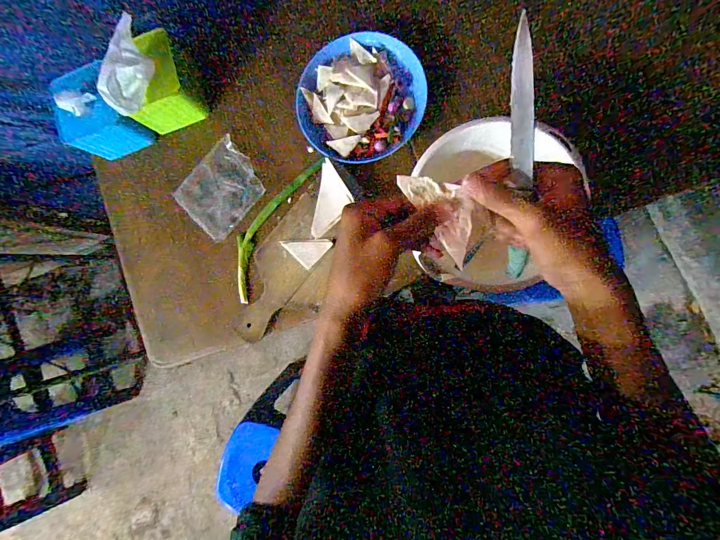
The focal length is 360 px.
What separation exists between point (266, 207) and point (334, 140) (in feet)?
0.568

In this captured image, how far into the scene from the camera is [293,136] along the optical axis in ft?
2.159

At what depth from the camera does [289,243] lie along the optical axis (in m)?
0.659

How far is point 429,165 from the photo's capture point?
535mm

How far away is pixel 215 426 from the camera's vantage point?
145.3cm

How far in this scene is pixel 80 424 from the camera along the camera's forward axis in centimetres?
144.4

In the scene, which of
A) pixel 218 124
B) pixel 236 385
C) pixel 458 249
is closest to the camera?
pixel 458 249

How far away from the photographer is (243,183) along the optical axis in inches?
26.56

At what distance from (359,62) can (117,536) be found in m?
1.964

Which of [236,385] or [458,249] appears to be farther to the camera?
[236,385]

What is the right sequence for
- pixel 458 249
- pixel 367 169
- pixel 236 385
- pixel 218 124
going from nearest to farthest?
pixel 458 249 < pixel 367 169 < pixel 218 124 < pixel 236 385

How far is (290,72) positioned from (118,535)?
188.2 centimetres

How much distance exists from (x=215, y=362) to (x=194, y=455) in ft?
1.337

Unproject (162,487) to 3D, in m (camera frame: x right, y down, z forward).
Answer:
(-0.816, 0.895, 1.493)

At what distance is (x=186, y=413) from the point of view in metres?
1.435

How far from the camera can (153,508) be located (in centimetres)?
149.4

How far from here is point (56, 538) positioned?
1484 millimetres

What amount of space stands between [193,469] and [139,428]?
28.2cm

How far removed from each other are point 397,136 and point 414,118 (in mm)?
43

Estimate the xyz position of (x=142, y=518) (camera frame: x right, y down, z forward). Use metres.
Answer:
(-0.893, 1.016, 1.485)

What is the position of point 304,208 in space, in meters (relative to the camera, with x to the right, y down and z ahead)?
(-0.100, -0.111, 0.651)

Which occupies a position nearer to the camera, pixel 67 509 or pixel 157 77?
pixel 157 77

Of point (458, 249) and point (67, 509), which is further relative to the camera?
point (67, 509)
